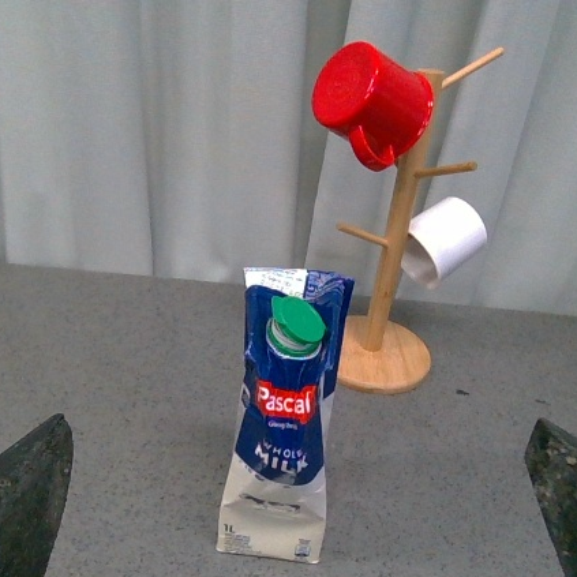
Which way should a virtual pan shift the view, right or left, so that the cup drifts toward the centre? right
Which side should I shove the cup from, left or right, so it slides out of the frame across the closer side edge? left
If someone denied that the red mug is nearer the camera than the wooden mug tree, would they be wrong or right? wrong
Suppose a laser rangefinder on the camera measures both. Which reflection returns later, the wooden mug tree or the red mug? the wooden mug tree
